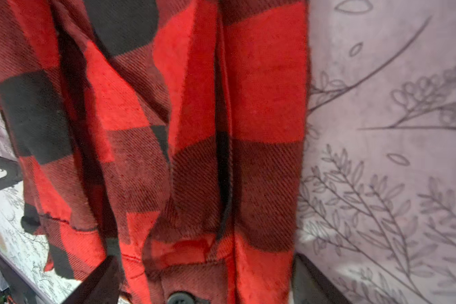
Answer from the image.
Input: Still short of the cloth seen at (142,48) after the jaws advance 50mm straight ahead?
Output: No.
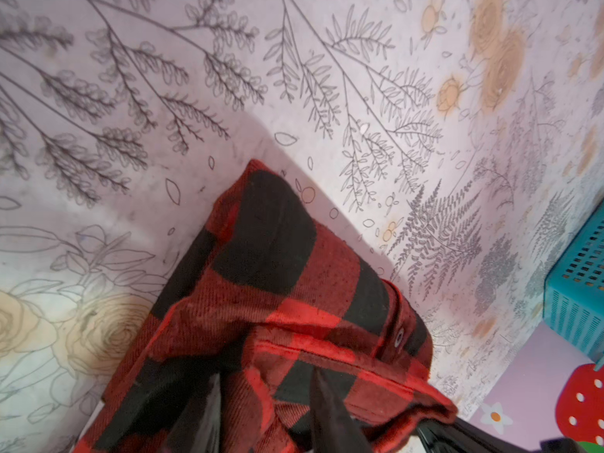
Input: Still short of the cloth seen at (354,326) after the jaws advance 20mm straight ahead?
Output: Yes.
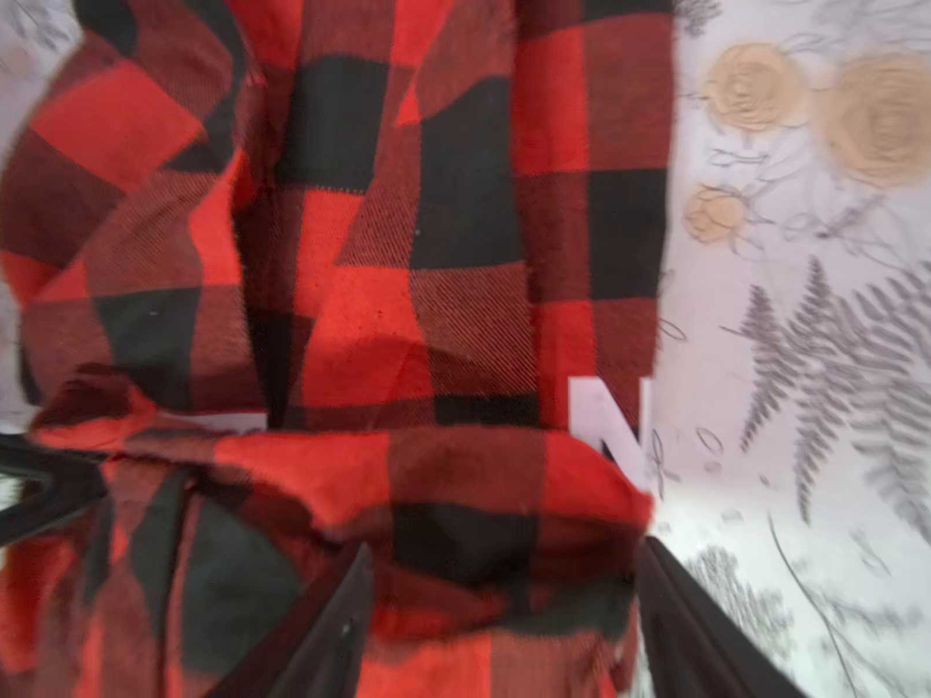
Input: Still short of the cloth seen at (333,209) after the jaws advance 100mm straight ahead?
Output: No.
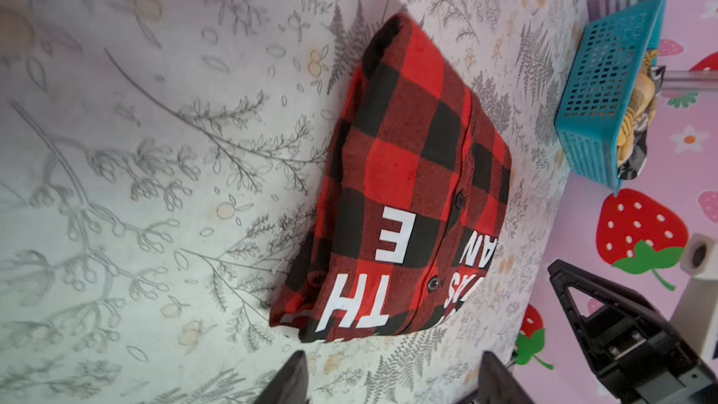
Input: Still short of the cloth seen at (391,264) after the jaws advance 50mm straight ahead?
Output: Yes.
